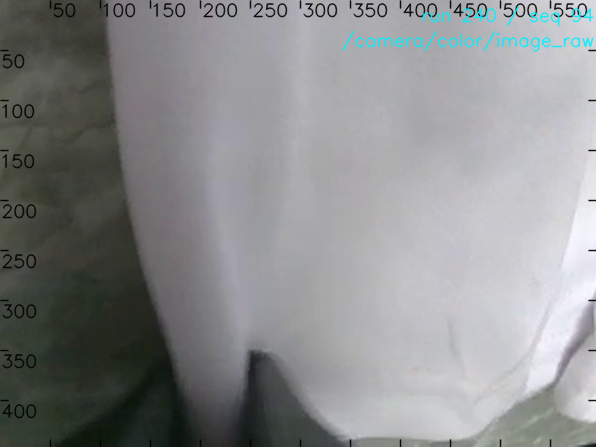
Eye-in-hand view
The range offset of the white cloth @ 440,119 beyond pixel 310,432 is two inches.
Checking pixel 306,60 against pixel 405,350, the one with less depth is pixel 306,60.
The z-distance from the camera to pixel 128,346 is six inches.
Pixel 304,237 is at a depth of six inches.
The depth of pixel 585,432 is nine inches.
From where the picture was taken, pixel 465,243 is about seven inches away.
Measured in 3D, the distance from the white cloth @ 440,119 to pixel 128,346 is three inches.
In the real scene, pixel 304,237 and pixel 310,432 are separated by two inches, point to point.
